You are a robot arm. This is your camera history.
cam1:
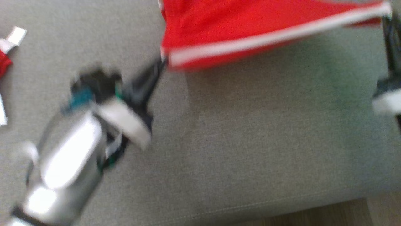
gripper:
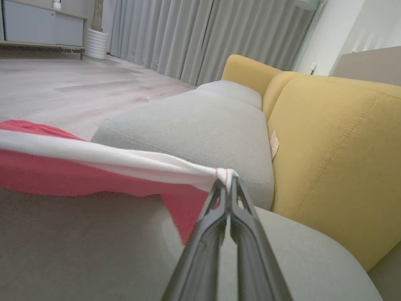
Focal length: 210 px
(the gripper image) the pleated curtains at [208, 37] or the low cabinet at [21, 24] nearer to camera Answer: The low cabinet
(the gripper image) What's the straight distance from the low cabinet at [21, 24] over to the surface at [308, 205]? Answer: Approx. 9.2 feet
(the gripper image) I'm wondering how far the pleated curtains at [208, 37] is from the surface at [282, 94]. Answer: Approx. 8.5 feet
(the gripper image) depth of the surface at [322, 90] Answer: Approx. 2.1 feet
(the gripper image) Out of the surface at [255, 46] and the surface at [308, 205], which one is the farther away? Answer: The surface at [255, 46]
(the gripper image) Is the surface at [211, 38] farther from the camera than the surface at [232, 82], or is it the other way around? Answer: The surface at [211, 38]
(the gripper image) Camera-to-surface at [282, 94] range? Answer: Approx. 4.6 feet
